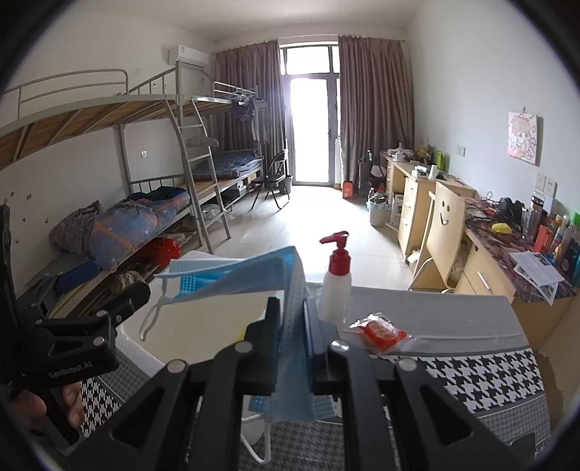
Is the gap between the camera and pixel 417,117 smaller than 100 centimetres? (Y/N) N
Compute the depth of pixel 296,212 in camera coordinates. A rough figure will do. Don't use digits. two hundred seventy-nine centimetres
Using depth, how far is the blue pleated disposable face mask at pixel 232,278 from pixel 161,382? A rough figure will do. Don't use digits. seven centimetres
